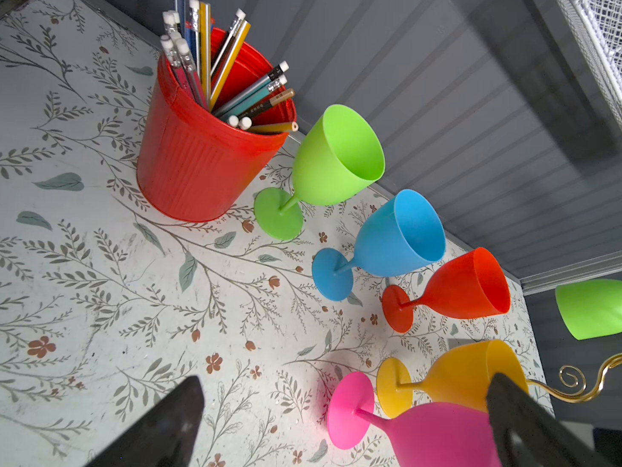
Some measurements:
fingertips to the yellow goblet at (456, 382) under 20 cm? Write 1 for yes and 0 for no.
0
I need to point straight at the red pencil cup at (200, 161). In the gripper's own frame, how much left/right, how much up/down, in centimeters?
Left 11.8 cm; up 2.6 cm.
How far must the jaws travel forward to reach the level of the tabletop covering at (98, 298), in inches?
~5.4 in.
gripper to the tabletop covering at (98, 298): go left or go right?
Left.
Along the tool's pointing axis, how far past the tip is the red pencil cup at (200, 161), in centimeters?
~17.8 cm.
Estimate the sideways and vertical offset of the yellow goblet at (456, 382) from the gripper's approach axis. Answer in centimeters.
Right 12.4 cm; down 19.3 cm.
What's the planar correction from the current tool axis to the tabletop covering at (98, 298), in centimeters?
Left 21.2 cm; down 7.6 cm.
